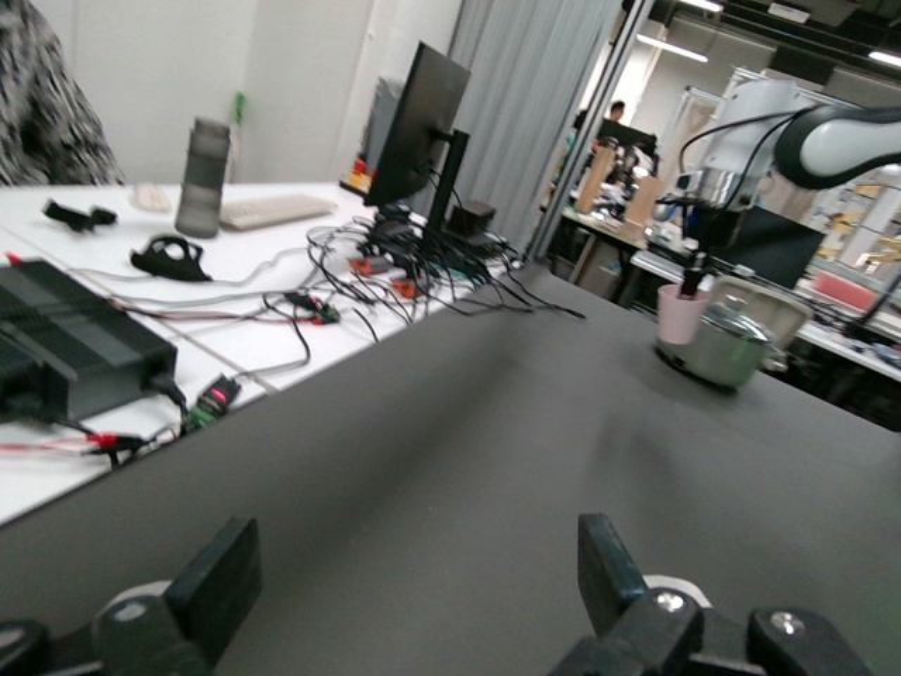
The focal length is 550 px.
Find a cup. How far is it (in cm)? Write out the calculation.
Location: (677, 313)
Endpoints: (658, 314), (701, 314)
Size in the image = 701 − 658 = 43 px
Physical size ≈ 7.0 cm
Depth = focal length × physical size ÷ size in the image = 550 × 7.0 ÷ 43 = 89.5 cm
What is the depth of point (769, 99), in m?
0.742
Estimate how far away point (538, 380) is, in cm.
98.0
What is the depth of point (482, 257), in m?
1.502
